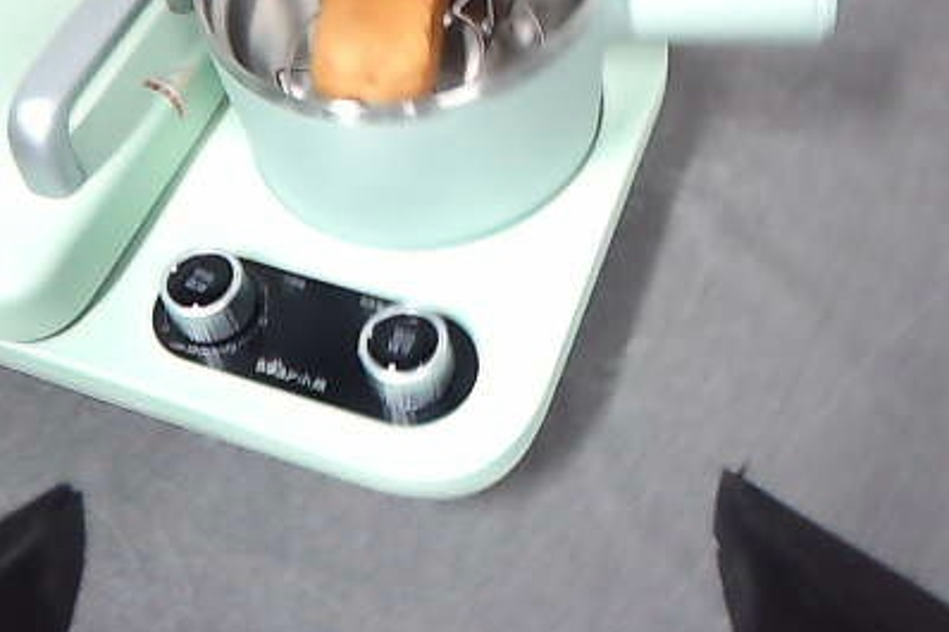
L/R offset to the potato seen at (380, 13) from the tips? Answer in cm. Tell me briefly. 0.7 centimetres to the left, approximately.
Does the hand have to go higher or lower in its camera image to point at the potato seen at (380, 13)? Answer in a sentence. Go up to aim at the potato seen at (380, 13).
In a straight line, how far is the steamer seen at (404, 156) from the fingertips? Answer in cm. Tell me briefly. Something like 26.6 centimetres.
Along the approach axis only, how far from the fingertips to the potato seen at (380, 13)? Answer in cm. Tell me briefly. 29.6 centimetres.
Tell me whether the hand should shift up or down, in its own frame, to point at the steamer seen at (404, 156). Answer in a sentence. For pointing at the steamer seen at (404, 156), the required vertical shift in the end effector's frame is down.
